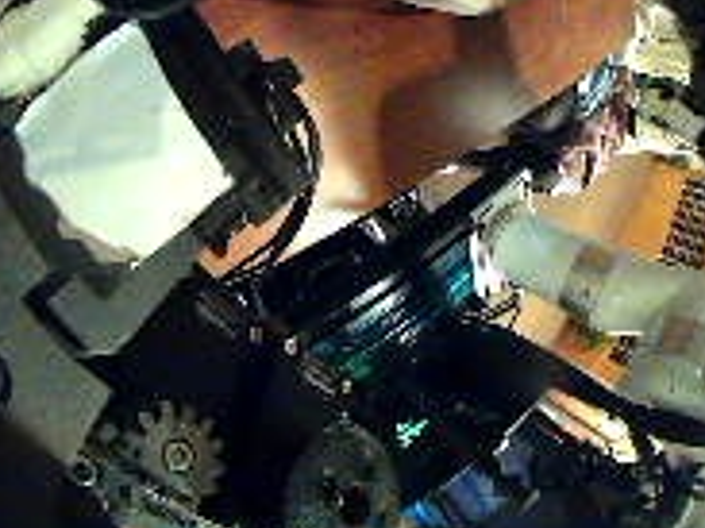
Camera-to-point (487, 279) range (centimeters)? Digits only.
41
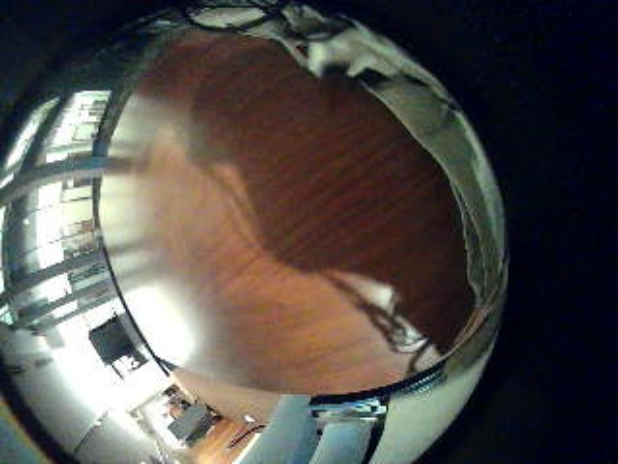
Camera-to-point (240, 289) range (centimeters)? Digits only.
10
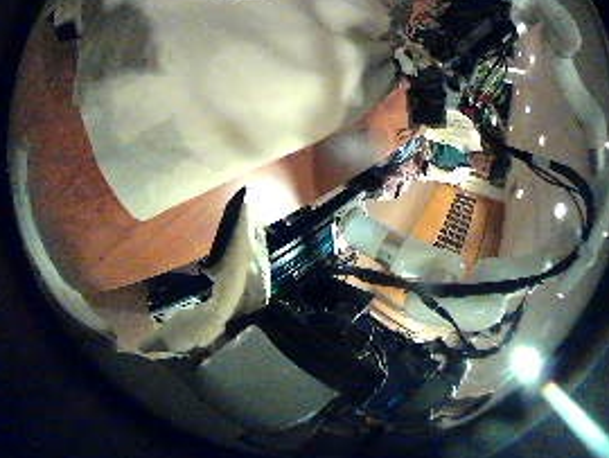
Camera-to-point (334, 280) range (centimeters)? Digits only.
55
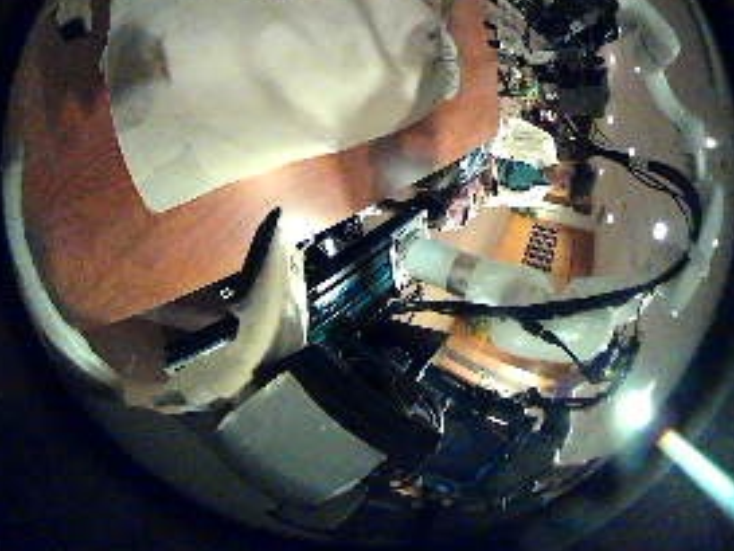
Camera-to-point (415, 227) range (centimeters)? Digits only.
45
